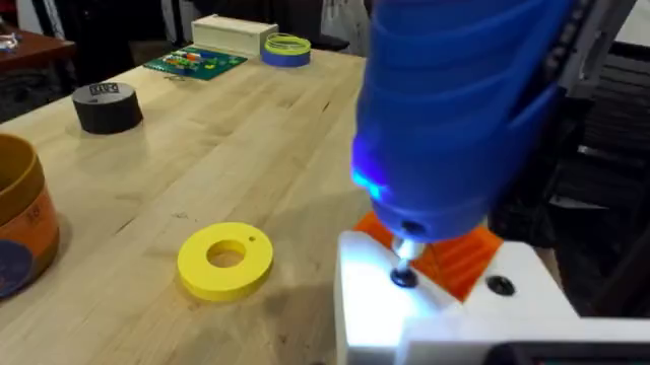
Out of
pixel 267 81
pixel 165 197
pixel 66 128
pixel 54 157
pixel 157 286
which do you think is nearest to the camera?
pixel 157 286

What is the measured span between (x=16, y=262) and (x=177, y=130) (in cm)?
31.0

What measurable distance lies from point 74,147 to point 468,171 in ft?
1.858

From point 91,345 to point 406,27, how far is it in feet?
1.063

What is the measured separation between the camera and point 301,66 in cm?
86.4

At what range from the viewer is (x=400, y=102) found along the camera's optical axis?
10.4cm

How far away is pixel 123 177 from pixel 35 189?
16.4cm

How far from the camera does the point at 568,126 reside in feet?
1.259

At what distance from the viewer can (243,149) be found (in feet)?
1.786

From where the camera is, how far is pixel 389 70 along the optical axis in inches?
4.09

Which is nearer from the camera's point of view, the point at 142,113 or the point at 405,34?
the point at 405,34

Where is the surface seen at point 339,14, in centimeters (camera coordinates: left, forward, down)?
(-7.2, 152.1, -70.6)

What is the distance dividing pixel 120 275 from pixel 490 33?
0.363 meters

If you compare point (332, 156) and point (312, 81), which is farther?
point (312, 81)

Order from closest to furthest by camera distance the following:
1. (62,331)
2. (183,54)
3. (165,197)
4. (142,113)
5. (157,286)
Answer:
(62,331)
(157,286)
(165,197)
(142,113)
(183,54)

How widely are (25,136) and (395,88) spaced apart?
0.621m

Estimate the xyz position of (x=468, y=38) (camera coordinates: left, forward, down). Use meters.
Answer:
(-0.035, 0.088, -0.035)

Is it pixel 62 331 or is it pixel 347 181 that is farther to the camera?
pixel 347 181

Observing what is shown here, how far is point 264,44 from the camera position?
905 mm

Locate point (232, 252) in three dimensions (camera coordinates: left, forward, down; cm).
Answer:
(9.1, 37.2, 6.7)

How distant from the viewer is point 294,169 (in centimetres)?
50.8

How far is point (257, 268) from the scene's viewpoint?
1.126 feet

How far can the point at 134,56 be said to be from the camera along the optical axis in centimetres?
243.2
